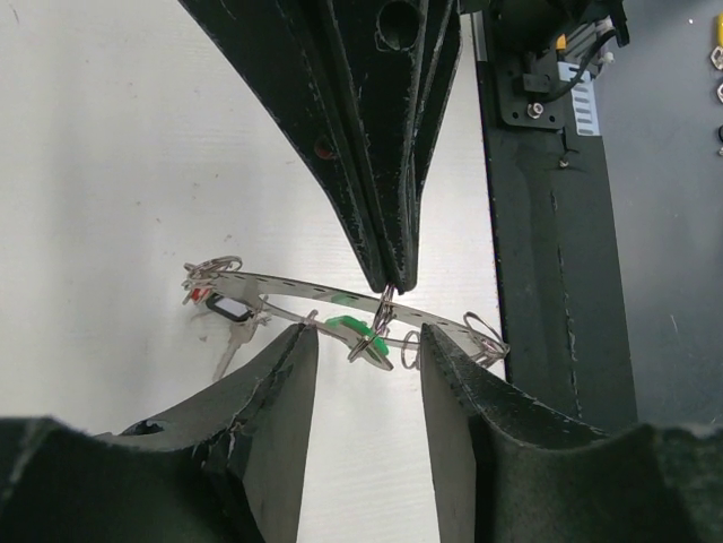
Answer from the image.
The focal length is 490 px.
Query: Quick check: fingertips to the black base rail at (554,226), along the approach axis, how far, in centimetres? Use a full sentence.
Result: Along the gripper's pointing direction, the black base rail at (554,226) lies ahead of the fingertips by 23.3 cm.
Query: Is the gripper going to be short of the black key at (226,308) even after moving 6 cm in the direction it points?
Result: yes
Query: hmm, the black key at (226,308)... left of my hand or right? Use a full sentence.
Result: The black key at (226,308) lies to the gripper's left.
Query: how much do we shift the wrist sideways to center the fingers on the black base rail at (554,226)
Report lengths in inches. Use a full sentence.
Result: In the left-right direction, the black base rail at (554,226) is displaced from the claw by 6.4 in right.
